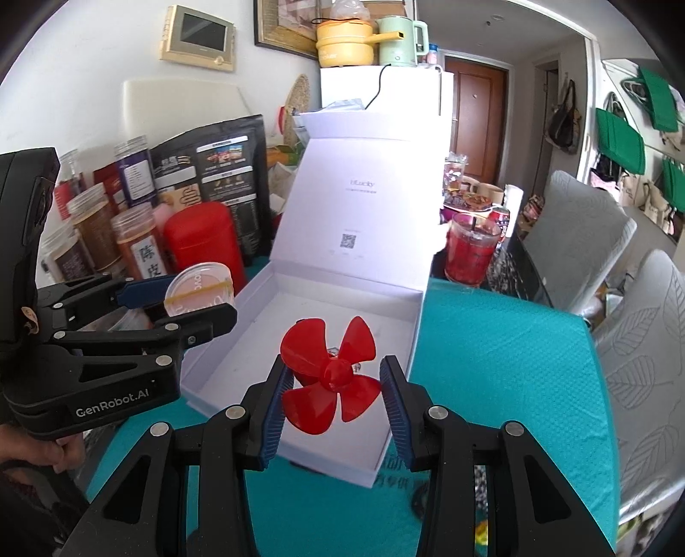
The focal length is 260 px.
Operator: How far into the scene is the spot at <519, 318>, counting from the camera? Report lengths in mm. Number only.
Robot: 325
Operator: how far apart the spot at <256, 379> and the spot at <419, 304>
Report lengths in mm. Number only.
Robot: 217
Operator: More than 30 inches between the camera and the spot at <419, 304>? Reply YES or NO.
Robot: NO.
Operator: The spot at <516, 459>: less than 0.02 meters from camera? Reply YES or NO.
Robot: NO.
